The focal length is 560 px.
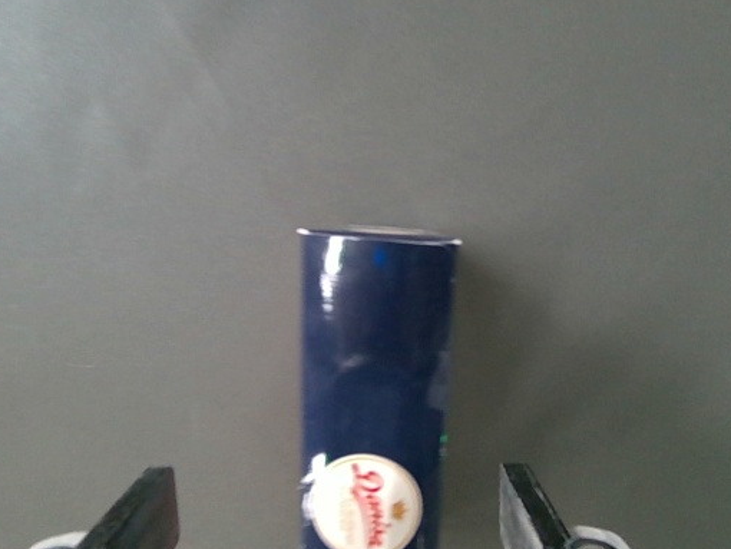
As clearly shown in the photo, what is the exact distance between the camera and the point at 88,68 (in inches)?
10.69

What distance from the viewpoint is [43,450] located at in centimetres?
29.4

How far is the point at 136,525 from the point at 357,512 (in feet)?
0.18

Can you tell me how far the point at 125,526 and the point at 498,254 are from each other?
0.20 meters

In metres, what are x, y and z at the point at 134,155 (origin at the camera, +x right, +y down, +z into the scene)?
(-0.113, -0.058, 0.275)

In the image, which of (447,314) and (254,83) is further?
(254,83)

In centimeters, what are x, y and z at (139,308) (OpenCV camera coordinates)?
(-11.4, 1.8, 28.3)

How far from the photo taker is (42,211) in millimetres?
281

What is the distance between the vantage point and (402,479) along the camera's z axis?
149mm

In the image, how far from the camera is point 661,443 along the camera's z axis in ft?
0.90

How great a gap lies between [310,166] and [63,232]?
129 mm

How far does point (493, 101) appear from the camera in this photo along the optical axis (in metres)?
0.26

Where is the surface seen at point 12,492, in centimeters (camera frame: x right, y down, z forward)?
(-19.0, 11.8, 29.8)

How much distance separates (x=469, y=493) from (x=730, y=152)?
209mm

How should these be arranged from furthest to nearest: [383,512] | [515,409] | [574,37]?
[515,409] > [574,37] > [383,512]

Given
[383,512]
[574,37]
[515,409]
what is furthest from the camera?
[515,409]

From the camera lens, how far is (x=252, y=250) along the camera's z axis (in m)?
0.28

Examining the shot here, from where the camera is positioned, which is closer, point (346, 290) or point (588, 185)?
point (346, 290)

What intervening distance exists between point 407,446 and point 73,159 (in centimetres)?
22.6

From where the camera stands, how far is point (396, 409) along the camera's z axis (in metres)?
0.15

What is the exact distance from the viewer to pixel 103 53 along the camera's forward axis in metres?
0.27

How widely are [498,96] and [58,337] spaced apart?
0.823 feet
